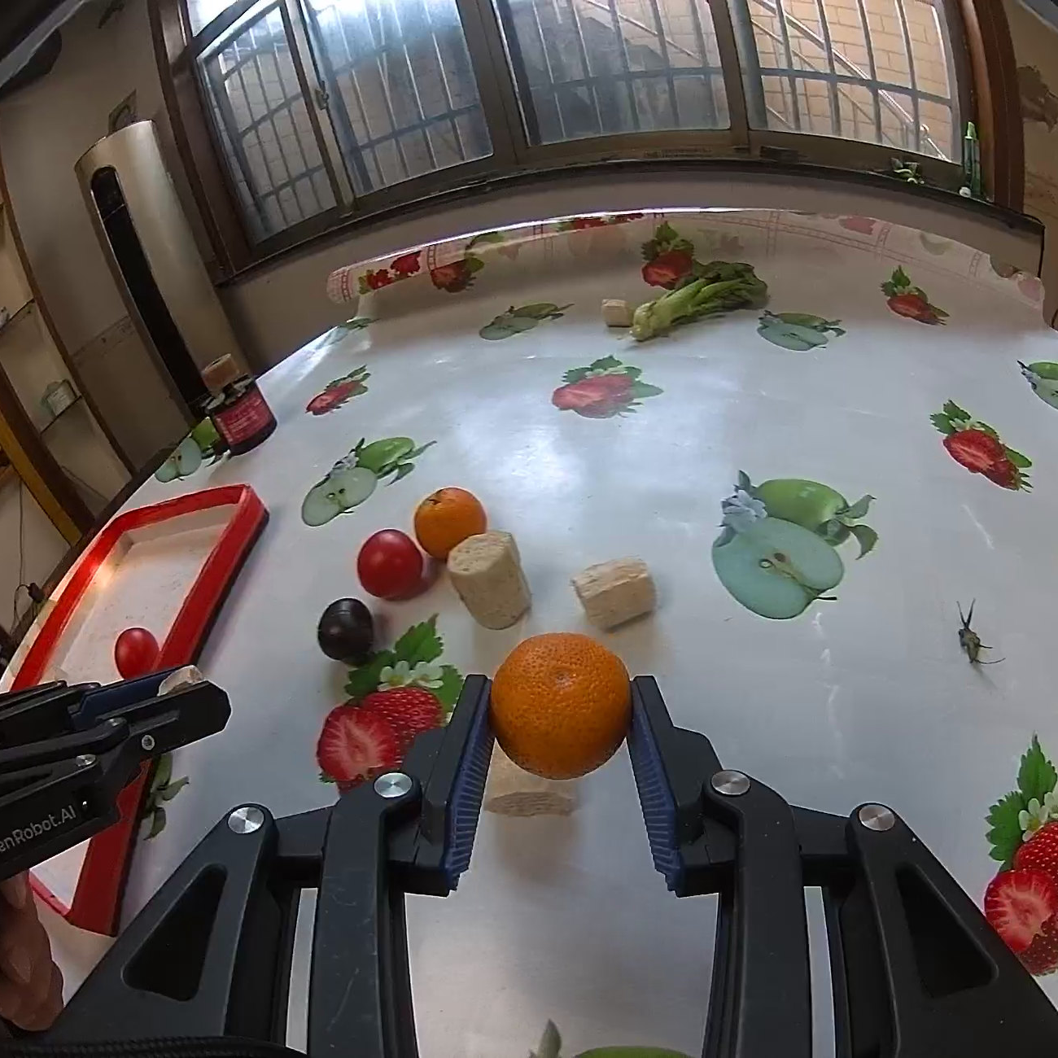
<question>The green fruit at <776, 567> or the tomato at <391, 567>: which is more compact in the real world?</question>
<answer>The tomato.</answer>
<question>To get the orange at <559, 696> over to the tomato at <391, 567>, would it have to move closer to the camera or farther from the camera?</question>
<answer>Farther.</answer>
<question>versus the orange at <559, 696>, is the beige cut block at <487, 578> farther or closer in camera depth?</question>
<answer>Farther.</answer>
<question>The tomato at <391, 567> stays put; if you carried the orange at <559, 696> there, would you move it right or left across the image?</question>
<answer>Left.</answer>
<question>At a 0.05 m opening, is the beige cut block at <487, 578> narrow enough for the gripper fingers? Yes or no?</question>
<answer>Yes.</answer>
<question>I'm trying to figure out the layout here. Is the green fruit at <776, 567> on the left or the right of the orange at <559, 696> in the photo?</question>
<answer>Right.</answer>
